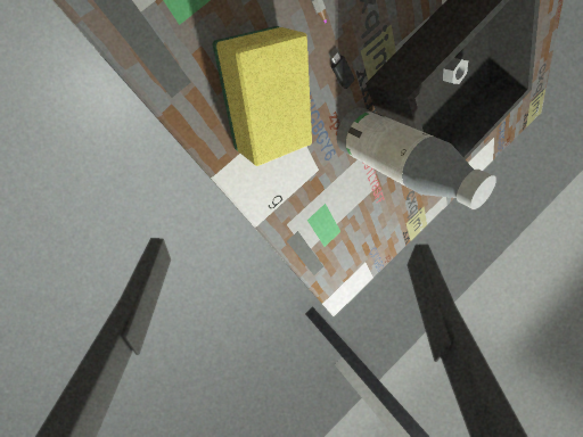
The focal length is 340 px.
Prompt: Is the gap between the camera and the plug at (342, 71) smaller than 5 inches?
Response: no

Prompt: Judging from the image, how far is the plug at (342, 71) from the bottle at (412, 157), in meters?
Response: 0.103 meters

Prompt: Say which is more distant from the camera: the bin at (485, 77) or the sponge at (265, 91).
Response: the bin

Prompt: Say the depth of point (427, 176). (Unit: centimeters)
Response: 28.7 centimeters

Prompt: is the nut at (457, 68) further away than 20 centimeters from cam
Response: yes

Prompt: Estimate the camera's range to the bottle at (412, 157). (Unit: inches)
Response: 11.6 inches

